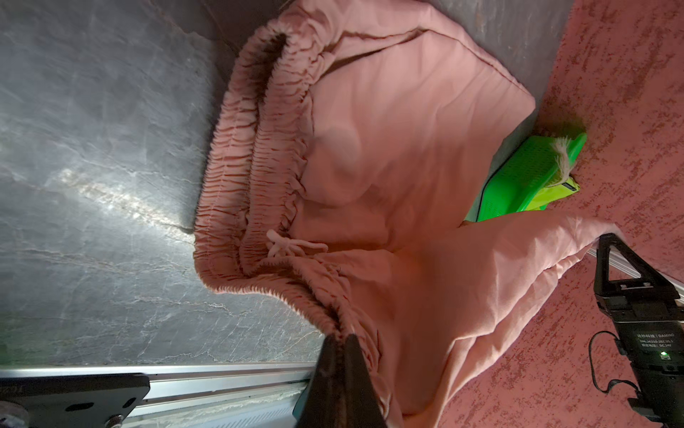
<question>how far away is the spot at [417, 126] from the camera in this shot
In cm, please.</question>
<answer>26.6 centimeters</answer>
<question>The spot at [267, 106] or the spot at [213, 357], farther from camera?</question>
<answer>the spot at [213, 357]</answer>
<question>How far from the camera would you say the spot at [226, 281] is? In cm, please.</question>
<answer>17.2 centimeters</answer>
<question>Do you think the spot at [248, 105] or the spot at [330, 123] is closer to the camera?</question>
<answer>the spot at [248, 105]</answer>
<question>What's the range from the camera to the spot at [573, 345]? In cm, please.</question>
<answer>70.4 centimeters</answer>
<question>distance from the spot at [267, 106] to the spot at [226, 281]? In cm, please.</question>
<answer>11.6 centimeters</answer>
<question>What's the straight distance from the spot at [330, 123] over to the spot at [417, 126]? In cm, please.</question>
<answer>12.7 centimeters</answer>
